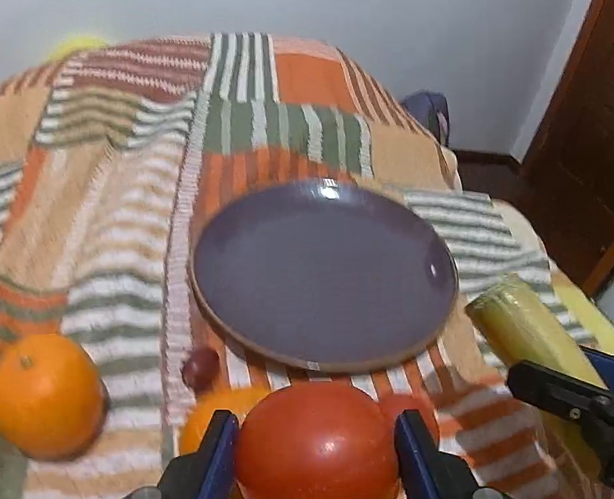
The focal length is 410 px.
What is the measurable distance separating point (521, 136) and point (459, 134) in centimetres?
48.0

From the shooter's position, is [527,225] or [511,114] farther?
[511,114]

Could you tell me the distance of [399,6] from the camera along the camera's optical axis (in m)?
1.32

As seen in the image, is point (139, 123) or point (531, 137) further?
point (531, 137)

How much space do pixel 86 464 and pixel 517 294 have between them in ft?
0.76

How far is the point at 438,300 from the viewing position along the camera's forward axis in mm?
273

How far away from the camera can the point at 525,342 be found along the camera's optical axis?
0.16 m

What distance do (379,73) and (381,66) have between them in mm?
30

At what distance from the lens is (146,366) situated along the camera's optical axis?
218 millimetres

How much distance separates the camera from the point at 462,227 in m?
0.39

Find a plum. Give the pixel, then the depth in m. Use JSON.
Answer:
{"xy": [200, 365], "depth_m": 0.217}

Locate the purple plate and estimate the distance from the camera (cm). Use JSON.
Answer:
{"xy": [319, 274], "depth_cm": 29.6}

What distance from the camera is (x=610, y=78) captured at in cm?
143.7

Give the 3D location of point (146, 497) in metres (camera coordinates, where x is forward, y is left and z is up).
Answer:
(0.068, 0.034, -0.050)

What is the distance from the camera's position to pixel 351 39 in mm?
1364

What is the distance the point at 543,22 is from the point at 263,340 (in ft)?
7.05

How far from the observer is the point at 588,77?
61.09 inches

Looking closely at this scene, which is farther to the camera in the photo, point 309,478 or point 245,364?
point 245,364

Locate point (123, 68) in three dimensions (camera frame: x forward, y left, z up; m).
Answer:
(0.473, 0.246, 0.254)
